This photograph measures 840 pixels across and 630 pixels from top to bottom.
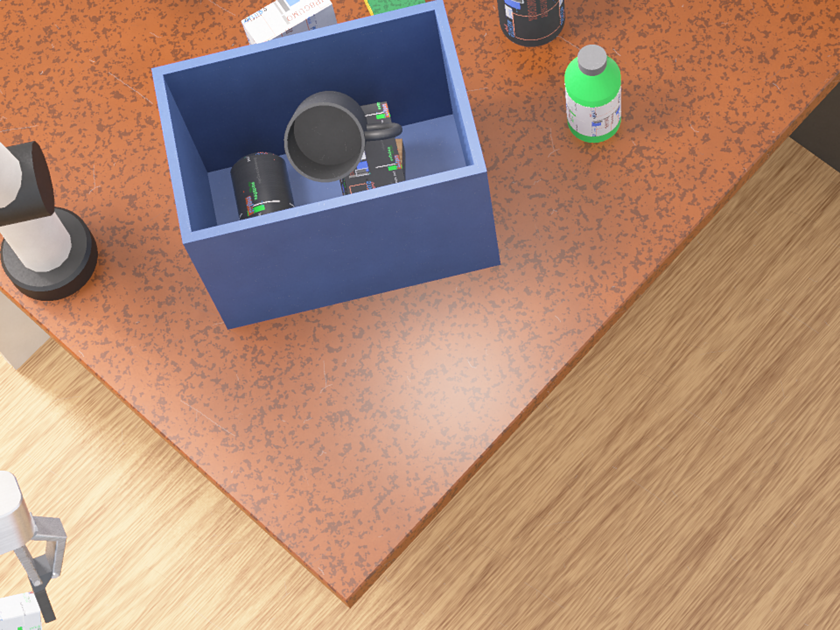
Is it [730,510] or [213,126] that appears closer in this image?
[213,126]

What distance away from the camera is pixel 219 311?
1941 millimetres

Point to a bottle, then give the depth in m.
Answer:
[593, 95], 1.940 m

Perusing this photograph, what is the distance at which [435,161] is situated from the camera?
2037 mm

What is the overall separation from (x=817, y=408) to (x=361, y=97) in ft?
3.39

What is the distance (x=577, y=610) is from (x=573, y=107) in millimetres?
914

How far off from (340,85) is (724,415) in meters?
1.00

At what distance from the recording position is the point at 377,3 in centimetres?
208.8

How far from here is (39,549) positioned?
2743mm

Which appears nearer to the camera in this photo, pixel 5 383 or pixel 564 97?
pixel 564 97

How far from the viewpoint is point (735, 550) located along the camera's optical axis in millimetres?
2636

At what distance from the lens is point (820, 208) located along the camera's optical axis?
111.23 inches

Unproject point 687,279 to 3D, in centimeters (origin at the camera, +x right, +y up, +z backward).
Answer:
(40.3, 5.3, -280.3)

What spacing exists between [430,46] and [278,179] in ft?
0.72

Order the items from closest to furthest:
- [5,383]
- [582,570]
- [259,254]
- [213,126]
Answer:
[259,254] < [213,126] < [582,570] < [5,383]

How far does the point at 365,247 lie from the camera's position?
6.157 ft

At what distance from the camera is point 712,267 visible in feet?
9.21

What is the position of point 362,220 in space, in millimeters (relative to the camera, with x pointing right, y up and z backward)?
(-56, 93, -1821)
